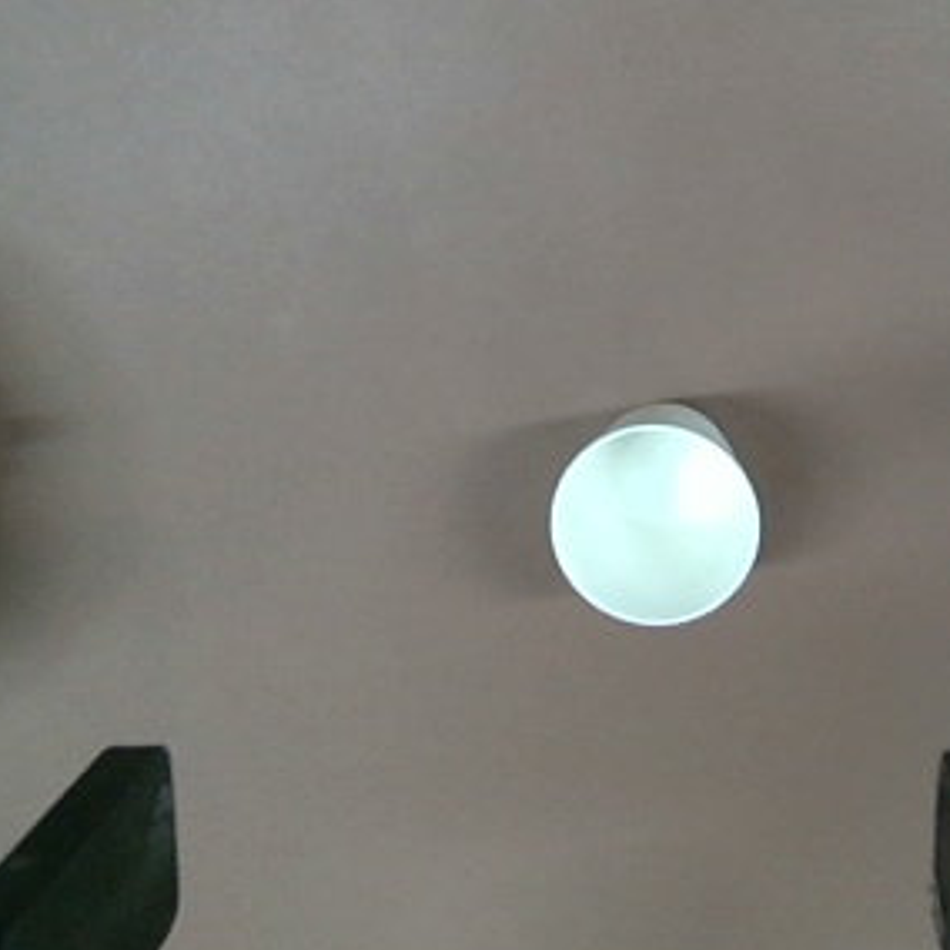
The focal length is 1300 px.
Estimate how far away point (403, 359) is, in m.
0.56
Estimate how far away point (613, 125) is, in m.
0.54
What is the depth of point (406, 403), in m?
0.56
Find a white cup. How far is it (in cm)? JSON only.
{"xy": [650, 510], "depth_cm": 51.0}
